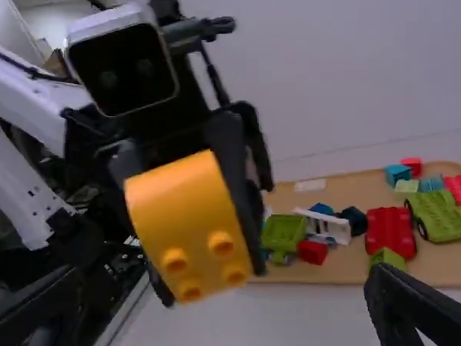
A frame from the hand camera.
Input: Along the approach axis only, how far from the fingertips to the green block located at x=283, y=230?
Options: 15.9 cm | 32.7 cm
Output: 32.7 cm
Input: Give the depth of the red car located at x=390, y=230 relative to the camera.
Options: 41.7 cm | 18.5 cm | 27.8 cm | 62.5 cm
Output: 41.7 cm
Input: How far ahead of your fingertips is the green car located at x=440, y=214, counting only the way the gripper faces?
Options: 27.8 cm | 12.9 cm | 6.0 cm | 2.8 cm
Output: 27.8 cm
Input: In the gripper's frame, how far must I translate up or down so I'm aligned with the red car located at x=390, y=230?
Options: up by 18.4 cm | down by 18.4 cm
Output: down by 18.4 cm
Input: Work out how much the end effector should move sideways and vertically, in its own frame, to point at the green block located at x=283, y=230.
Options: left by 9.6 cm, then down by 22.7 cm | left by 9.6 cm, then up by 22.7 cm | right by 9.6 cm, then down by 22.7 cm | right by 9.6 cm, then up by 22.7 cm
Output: right by 9.6 cm, then down by 22.7 cm
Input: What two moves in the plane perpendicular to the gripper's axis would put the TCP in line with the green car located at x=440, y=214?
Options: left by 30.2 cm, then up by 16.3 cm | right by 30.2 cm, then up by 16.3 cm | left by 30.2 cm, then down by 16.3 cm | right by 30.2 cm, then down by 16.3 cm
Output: right by 30.2 cm, then down by 16.3 cm
